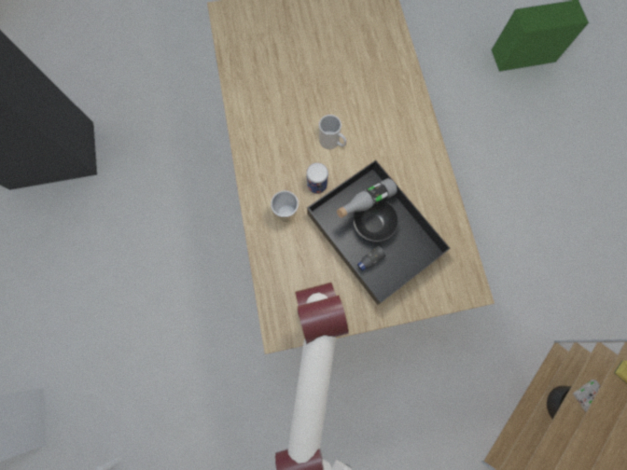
I'd like to know the distance between the bottle located at x=369, y=198 and the cup located at x=285, y=205.
=> roughly 0.31 m
Quick one: depth of the cup located at x=285, y=205?
=> Around 1.43 m.
How far off is pixel x=595, y=306 from whoever took this picture?
=> Maybe 2.22 m.
In three-dimensional space, how far apart are the can located at x=317, y=178 and pixel x=595, y=306?
=> My estimate is 1.92 m.
How far is pixel x=69, y=343 from where the picture was taken?
=> Pixel x=69, y=343 sits about 2.21 m away.
Can you tell me which is farther away, the can located at x=317, y=178 or pixel x=292, y=367?
=> Looks like pixel x=292, y=367.
